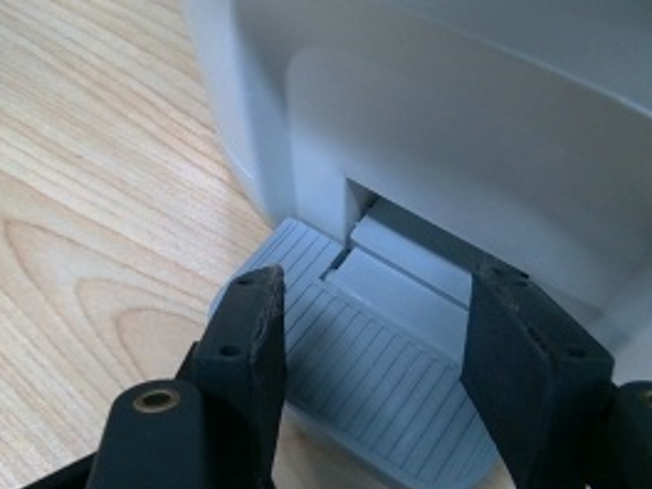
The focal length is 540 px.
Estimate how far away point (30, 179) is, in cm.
15.2
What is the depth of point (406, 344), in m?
0.116
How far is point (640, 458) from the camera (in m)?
0.057
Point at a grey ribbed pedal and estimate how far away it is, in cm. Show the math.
Position in the image: (374, 393)
Opposite edges: (252, 259), (471, 487)
Size in pixels = √((471 − 252)² + (487 − 259)²) = 316 px
Actual size ≈ 6.7 cm
Depth = focal length × actual size ÷ size in pixels = 540 × 6.7 ÷ 316 = 11.4 cm
